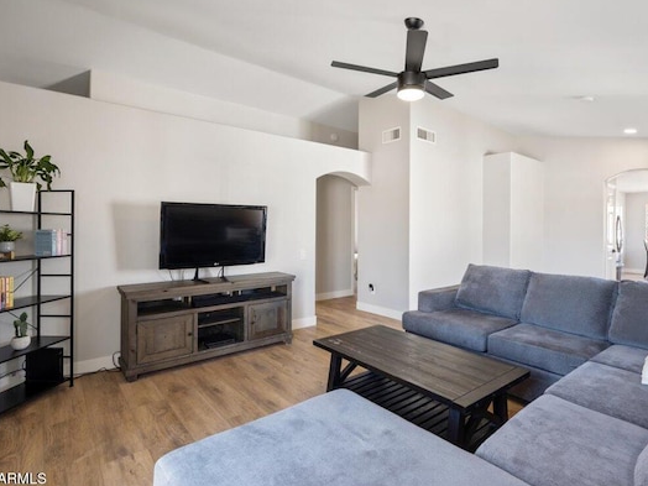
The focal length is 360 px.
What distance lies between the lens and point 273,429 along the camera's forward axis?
1515 millimetres

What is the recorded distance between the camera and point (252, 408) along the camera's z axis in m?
2.78

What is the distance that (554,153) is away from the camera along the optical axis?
6225 millimetres

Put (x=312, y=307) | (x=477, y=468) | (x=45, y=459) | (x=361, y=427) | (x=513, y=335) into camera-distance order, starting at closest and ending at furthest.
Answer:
(x=477, y=468) → (x=361, y=427) → (x=45, y=459) → (x=513, y=335) → (x=312, y=307)

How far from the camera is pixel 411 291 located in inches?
197

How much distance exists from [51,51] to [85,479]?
3.88m

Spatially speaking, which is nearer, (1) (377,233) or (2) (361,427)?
(2) (361,427)

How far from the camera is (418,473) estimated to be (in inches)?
47.8

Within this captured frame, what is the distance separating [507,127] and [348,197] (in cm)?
308

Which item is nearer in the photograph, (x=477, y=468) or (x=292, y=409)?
(x=477, y=468)

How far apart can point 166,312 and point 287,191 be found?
2.06 m

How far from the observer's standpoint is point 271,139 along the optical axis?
4573mm

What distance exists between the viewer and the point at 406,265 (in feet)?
16.5

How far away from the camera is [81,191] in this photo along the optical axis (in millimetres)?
3456

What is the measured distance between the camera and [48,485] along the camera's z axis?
204cm

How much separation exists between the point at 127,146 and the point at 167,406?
7.89 ft

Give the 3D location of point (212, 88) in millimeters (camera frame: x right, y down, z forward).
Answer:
(-1408, -1972, 4755)

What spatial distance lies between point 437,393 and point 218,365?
7.76 ft

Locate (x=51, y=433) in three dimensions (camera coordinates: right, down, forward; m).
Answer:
(-1.74, 1.22, 2.51)

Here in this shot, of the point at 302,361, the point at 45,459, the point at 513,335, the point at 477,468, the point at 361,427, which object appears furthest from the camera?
the point at 302,361

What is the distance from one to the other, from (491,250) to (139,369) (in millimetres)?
5285

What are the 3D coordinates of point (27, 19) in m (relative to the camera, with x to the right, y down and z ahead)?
(-2.65, -2.02, 3.49)

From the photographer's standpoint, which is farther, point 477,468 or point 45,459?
point 45,459
